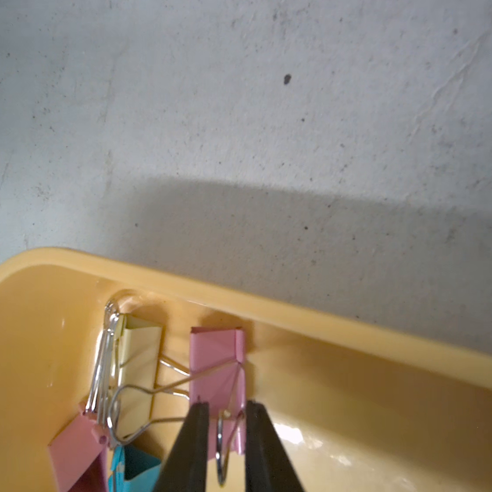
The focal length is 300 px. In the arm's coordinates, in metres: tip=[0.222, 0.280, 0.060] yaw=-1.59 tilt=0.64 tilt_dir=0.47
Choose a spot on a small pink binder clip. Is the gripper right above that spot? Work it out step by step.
Small pink binder clip: pixel (215, 354)
Where the gripper would land: (228, 423)
Offset right in the picture ≈ -0.017 m
Offset up in the picture ≈ 0.013 m
Picture right, in the arm's axes = (cos(yaw), sin(yaw)) = (cos(-1.59), sin(-1.59)) = (-0.019, -1.000)
Picture up, in the arm's axes = (-sin(yaw), cos(yaw)) = (1.000, -0.019)
Move = offset right · picture right + offset up · picture up = -0.017 · (-0.019, -1.000) + 0.013 · (1.000, -0.019) = (0.013, 0.017) m
Goal = tip + move = (0.222, 0.280) + (0.013, 0.017) = (0.235, 0.297) m
Distance to move = √(0.013² + 0.017²) = 0.021 m
Lined up (within 0.02 m)? 0.021 ≥ 0.02, so no
